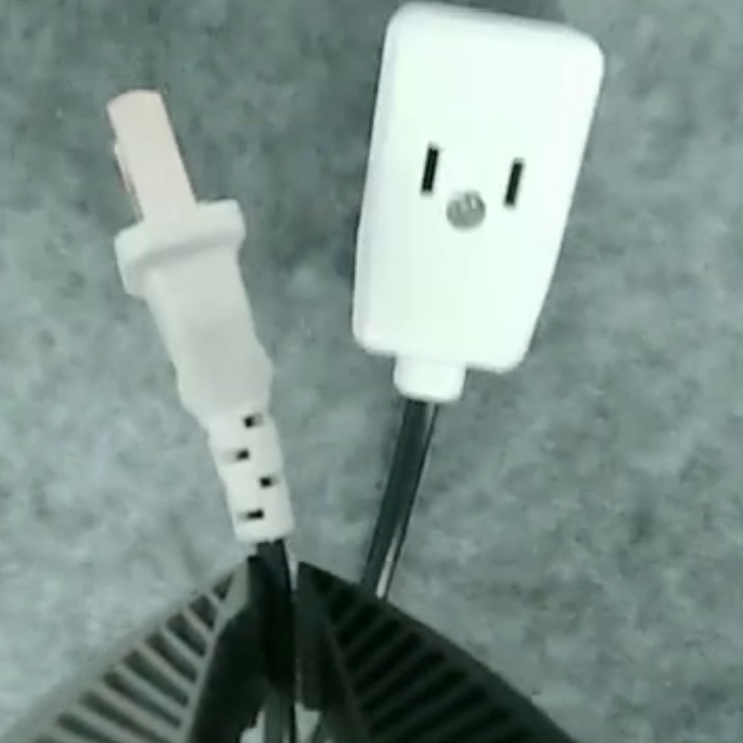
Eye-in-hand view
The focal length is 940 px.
Give me the width of the white block-shaped outlet socket, please. [centimeters] -> To grasp the white block-shaped outlet socket, the gripper must open about 3.0 cm.
The white block-shaped outlet socket — how long is it? [centimeters] -> From one end to the other, the white block-shaped outlet socket is roughly 5.9 cm.
Does the white block-shaped outlet socket or the white two-prong plug sit farther from the camera? -> For the white block-shaped outlet socket versus the white two-prong plug, the deeper object is the white block-shaped outlet socket.
